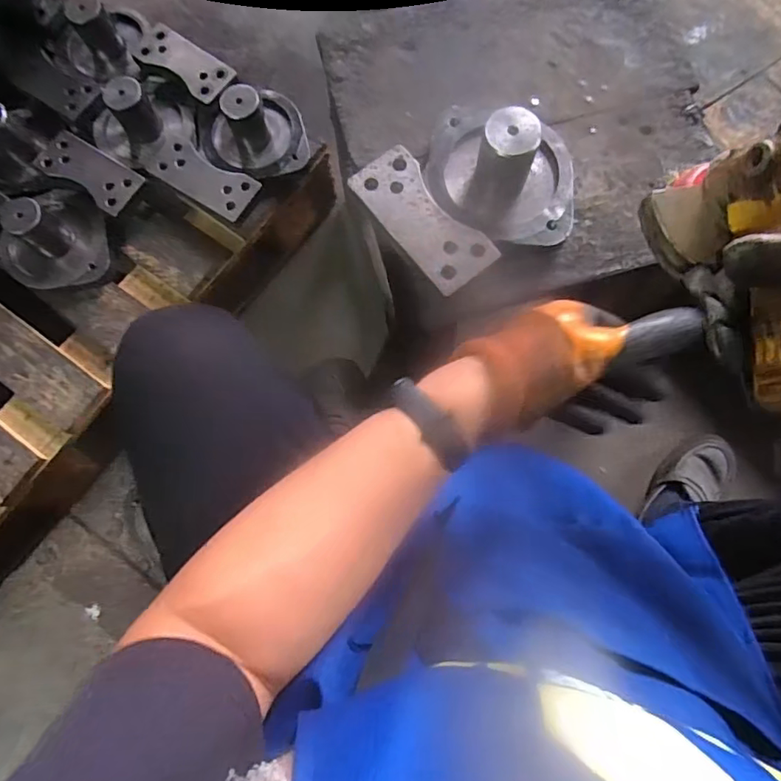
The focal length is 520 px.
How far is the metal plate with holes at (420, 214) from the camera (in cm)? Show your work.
Edges: (369, 162), (475, 277)
True size ~ 13.9 cm
Apparent size = sqrt((475 - 369)**2 + (277 - 162)**2) = 156 px
Depth = focal length * true size / apparent size = 520 * 13.9 / 156 = 46.3 cm
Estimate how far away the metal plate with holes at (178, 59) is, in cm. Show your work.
Edges: (142, 36), (223, 90)
True size ~ 13.3 cm
Apparent size = sqrt((223 - 142)**2 + (90 - 36)**2) = 97 px
Depth = focal length * true size / apparent size = 520 * 13.3 / 97 = 71.3 cm
